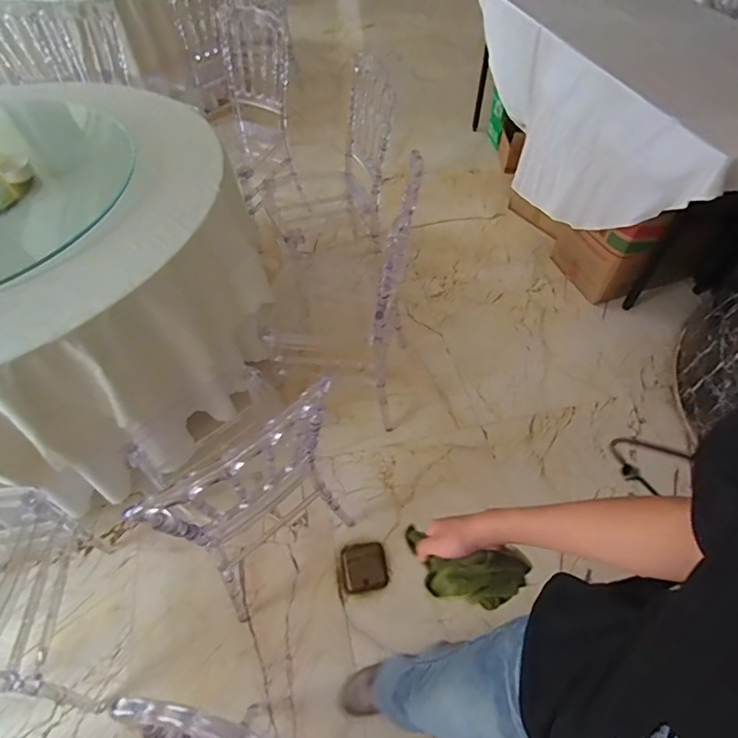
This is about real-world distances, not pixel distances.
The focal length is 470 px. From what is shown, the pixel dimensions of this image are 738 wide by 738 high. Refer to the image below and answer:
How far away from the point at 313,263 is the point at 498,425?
0.999 meters

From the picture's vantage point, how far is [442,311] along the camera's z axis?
232.9 cm

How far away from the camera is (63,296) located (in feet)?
3.647

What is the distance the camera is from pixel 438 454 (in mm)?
1841

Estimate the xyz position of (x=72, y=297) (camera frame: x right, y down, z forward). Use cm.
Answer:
(-71.1, -17.4, 111.9)

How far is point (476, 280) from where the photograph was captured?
2.435 m

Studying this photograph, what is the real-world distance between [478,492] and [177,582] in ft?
3.607

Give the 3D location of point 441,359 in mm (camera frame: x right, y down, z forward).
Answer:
(329, -49, 2127)

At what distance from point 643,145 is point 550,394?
107.0 cm

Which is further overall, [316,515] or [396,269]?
[316,515]

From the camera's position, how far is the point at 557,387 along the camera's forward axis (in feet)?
6.718

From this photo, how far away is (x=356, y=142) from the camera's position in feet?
6.664

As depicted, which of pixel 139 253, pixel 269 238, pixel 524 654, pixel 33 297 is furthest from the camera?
pixel 269 238

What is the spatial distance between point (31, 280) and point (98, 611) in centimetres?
109.2

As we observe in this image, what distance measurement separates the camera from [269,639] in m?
1.487

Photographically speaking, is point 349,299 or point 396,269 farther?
point 349,299

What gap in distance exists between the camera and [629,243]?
78.54 inches

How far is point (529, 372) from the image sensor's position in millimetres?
2079

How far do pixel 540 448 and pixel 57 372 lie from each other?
1.624 m

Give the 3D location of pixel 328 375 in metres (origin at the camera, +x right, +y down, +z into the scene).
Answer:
(-0.163, 0.023, 1.896)

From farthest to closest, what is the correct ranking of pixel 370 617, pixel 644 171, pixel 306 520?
pixel 644 171
pixel 306 520
pixel 370 617

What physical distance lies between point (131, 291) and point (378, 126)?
113.3 cm

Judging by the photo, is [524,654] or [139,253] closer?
[524,654]
